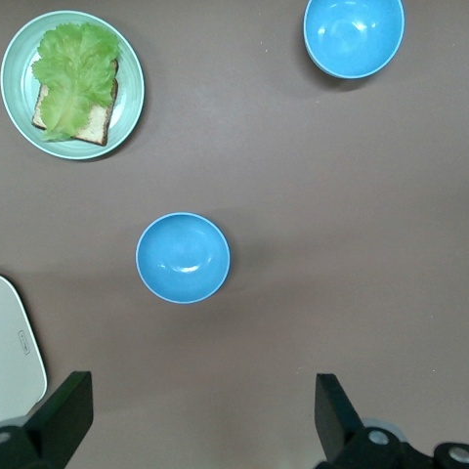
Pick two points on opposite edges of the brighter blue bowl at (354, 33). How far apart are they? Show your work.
Real size ≈ 13.2 cm
Edges: (304, 39), (402, 39)
Size in the image = 402 − 304 = 98 px
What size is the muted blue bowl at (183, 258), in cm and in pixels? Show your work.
Real size ≈ 13.8 cm
Edges: (149, 225), (216, 291)
Size in the image = √((216 − 149)² + (291 − 225)²) = 94 px
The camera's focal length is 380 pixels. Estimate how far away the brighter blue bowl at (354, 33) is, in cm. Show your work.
Distance from the camera = focal length × real size / size in the image = 380 × 13.2 / 98 = 51.2 cm
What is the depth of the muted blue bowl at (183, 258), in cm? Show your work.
Distance from the camera = focal length × real size / size in the image = 380 × 13.8 / 94 = 55.8 cm
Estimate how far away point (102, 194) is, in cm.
58.3
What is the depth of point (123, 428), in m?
0.650
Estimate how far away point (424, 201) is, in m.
0.596
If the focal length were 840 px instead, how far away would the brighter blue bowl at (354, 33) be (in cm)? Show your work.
Distance from the camera = focal length × real size / size in the image = 840 × 13.2 / 98 = 113.1 cm
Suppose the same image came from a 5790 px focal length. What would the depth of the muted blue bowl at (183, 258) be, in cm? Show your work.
Distance from the camera = focal length × real size / size in the image = 5790 × 13.8 / 94 = 850.0 cm
